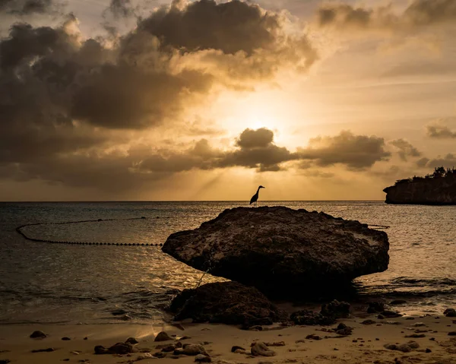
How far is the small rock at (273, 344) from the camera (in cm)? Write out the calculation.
Edge pixels: (265, 345), (285, 343)
True span ≈ 36.5 cm
Span in the image = √((285 - 265)² + (345 - 343)²) = 20 px
Focal length ≈ 410 px
Distance from the camera = focal length · true span / span in the image = 410 · 36.5 / 20 = 748.2 cm
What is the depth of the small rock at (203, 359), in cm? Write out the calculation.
Edge pixels: (194, 358), (211, 358)
True span ≈ 27.5 cm
Span in the image = 211 - 194 = 17 px
Distance from the camera = focal length · true span / span in the image = 410 · 27.5 / 17 = 663.2 cm
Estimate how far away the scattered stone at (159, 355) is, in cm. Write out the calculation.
Edge pixels: (152, 355), (166, 354)
True span ≈ 23.6 cm
Span in the image = √((166 - 152)² + (355 - 354)²) = 14 px
Distance from the camera = focal length · true span / span in the image = 410 · 23.6 / 14 = 691.1 cm
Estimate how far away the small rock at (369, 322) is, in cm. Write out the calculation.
Edge pixels: (361, 322), (376, 322)
True span ≈ 35.5 cm
Span in the image = 376 - 361 = 15 px
Distance from the camera = focal length · true span / span in the image = 410 · 35.5 / 15 = 970.3 cm
